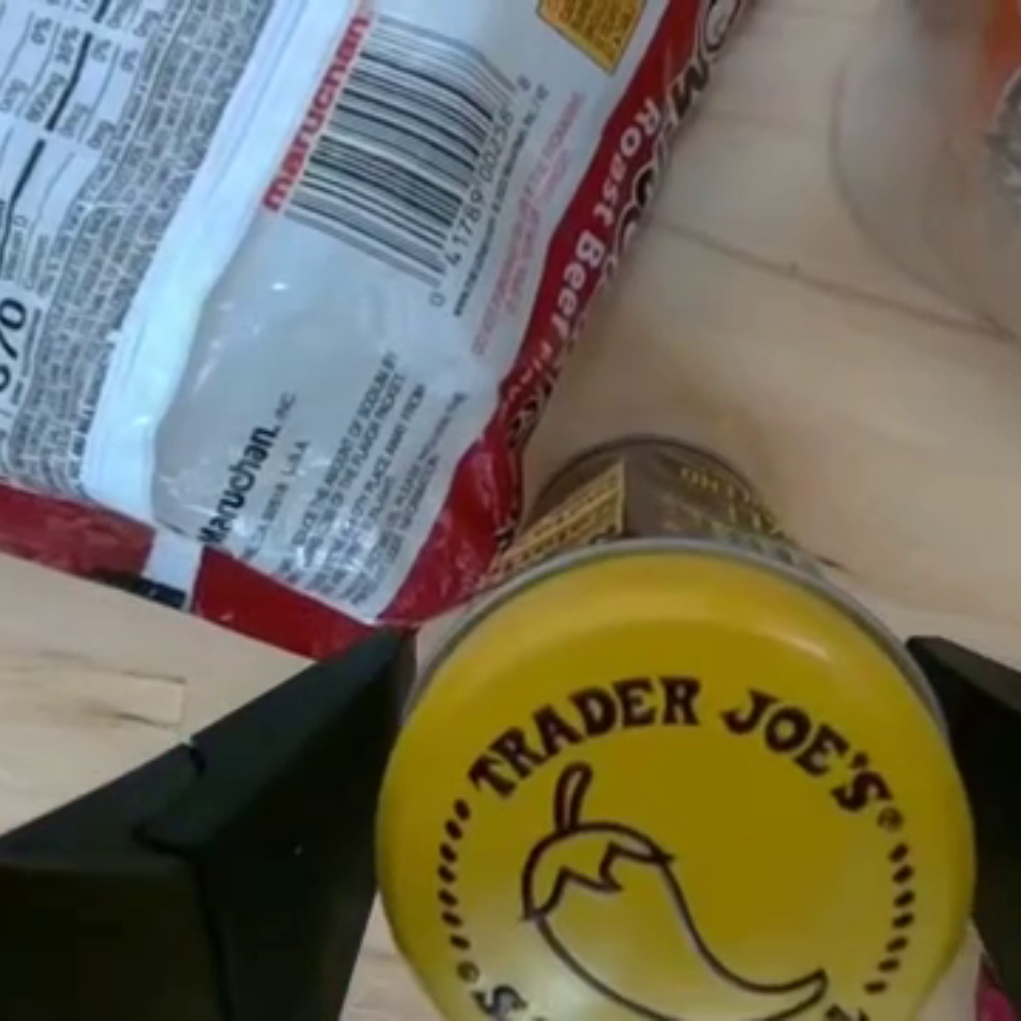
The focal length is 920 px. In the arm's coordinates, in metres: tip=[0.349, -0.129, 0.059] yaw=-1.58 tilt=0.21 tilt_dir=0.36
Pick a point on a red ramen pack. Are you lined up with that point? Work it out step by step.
Red ramen pack: at (239, 285)
Spot straight below the gripper: (666, 672)
Offset right in the image ~ -0.053 m
Offset up in the image ~ 0.046 m
Image right, in the arm's axes = (cos(yaw), sin(yaw)) = (cos(-1.58), sin(-1.58)) = (-0.009, -1.000)
Image up, in the arm's axes = (-sin(yaw), cos(yaw)) = (1.000, -0.009)
Move = offset right * image right + offset up * image up = -0.053 * (-0.009, -1.000) + 0.046 * (1.000, -0.009) = (0.046, 0.053) m
Target = tip + move = (0.349, -0.129) + (0.046, 0.053) = (0.395, -0.076) m
Distance to move = sqrt(0.046**2 + 0.053**2) = 0.070 m
Lined up (within 0.02 m)? 0.070 >= 0.02, so no
